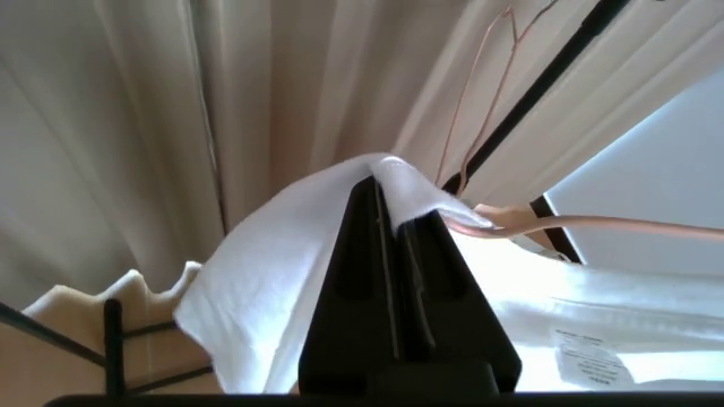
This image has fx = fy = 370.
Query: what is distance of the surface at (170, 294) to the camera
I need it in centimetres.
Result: 120.2 cm
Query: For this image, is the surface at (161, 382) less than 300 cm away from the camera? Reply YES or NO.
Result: YES
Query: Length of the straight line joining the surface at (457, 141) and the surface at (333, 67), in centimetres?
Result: 43.0 cm
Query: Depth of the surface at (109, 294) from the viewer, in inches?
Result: 45.9 in
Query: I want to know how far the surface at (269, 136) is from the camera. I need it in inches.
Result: 29.3 in
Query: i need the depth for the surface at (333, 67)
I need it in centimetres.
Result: 62.7 cm
